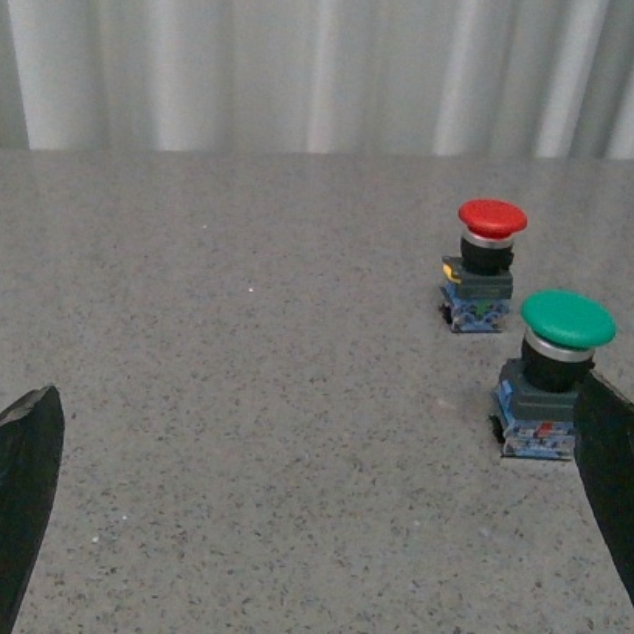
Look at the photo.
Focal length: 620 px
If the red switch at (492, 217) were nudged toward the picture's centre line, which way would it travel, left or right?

Left

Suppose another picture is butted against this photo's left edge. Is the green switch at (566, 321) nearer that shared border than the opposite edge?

No

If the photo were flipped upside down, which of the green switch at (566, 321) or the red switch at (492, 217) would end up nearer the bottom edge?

The red switch

